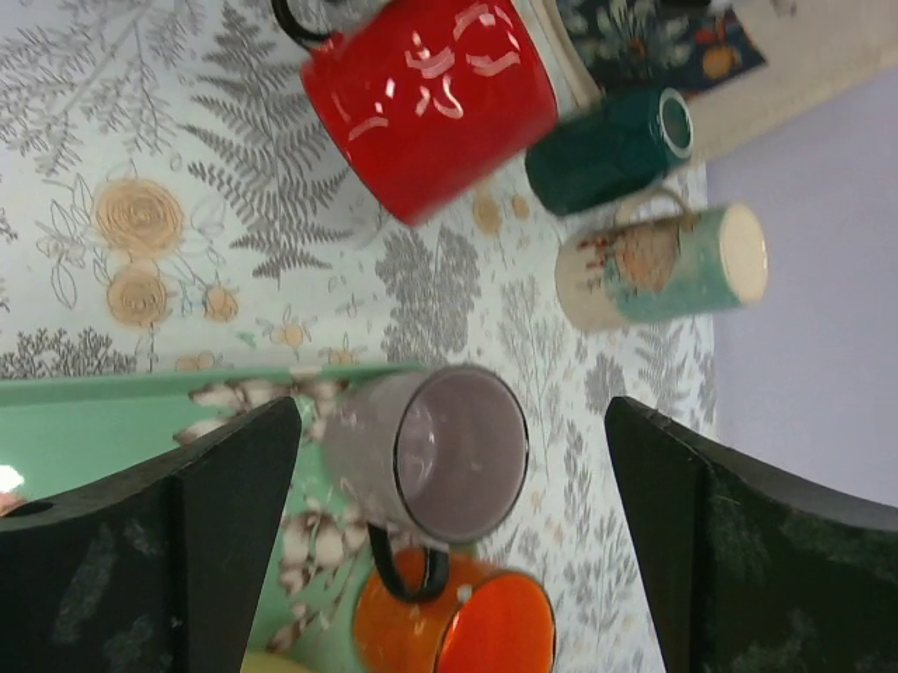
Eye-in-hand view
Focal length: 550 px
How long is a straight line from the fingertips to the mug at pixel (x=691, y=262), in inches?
12 in
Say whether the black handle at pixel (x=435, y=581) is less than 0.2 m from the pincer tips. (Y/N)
Y
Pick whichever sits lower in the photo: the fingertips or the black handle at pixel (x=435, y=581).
the black handle at pixel (x=435, y=581)
